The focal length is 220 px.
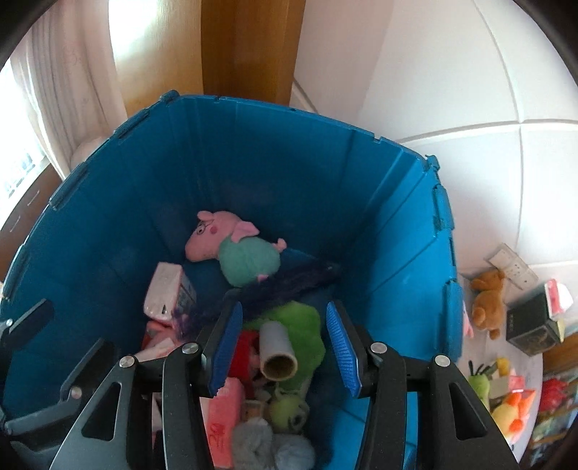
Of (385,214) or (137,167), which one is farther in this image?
(385,214)

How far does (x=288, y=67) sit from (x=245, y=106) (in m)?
0.115

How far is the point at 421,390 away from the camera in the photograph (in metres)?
0.058

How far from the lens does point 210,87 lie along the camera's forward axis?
11.38 inches

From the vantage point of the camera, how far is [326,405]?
23.9 cm

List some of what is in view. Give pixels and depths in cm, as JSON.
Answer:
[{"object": "white roll", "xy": [276, 349], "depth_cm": 25.5}, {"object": "blue bin", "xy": [379, 231], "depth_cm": 31.3}]

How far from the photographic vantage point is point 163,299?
0.283m

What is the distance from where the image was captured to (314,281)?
0.425m

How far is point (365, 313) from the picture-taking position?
267 millimetres

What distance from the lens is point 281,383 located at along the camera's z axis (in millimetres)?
287

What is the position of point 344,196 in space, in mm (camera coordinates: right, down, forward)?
(93, -79, 337)

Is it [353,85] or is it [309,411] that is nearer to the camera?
[309,411]

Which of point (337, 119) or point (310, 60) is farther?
point (337, 119)

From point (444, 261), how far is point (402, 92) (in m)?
0.318

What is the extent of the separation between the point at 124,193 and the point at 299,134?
0.819 feet

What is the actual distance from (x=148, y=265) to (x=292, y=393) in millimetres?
305

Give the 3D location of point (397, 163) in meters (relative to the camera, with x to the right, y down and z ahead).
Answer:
(0.153, -0.113, 0.260)

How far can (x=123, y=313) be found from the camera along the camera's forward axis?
0.893 ft
